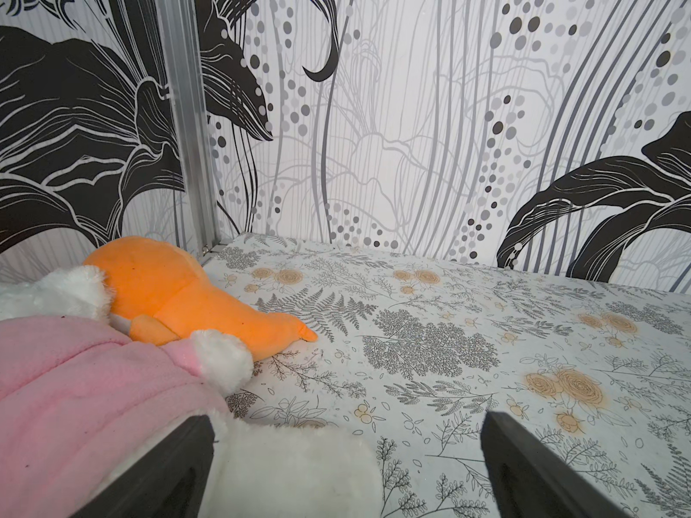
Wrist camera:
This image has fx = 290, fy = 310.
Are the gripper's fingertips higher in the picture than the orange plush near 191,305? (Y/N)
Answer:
N
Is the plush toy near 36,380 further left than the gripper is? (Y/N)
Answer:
Y
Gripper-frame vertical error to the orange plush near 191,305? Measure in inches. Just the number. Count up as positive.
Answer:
-2.4
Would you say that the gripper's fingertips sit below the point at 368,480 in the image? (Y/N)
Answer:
N
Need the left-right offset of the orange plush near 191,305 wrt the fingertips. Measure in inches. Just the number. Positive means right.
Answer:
-5.2
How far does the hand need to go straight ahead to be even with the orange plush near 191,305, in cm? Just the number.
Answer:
15.0
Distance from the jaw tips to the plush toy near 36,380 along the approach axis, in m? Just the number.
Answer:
0.035
